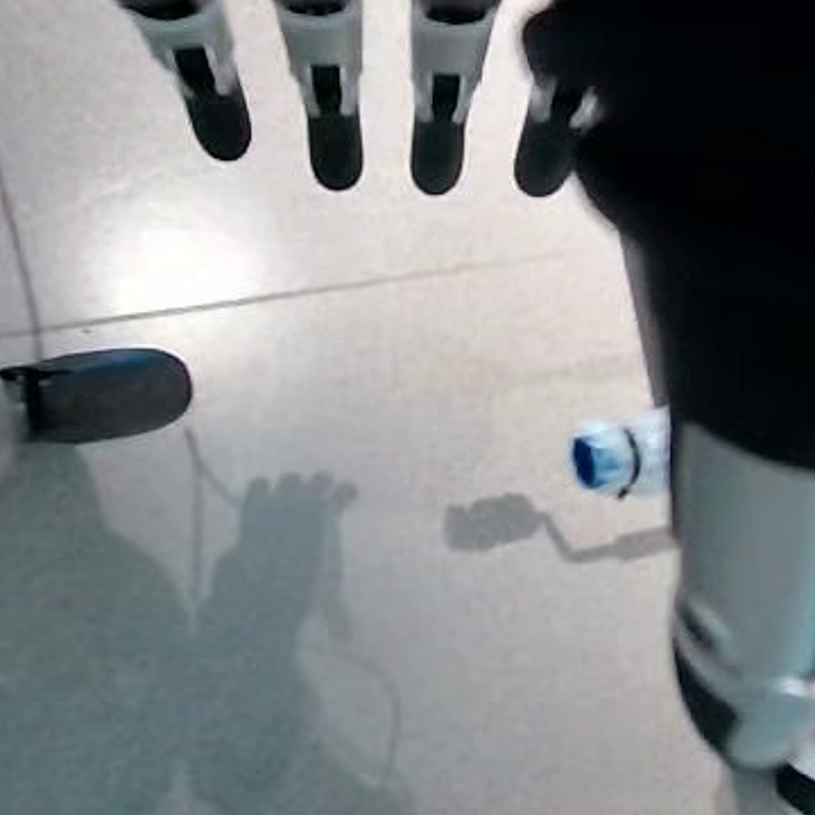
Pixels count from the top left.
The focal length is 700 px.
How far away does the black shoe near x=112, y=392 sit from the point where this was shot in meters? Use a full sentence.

The range from the camera to the black shoe near x=112, y=392 is 0.534 m.

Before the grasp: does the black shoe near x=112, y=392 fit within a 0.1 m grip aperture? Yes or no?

yes

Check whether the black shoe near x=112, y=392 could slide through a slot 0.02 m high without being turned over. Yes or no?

no

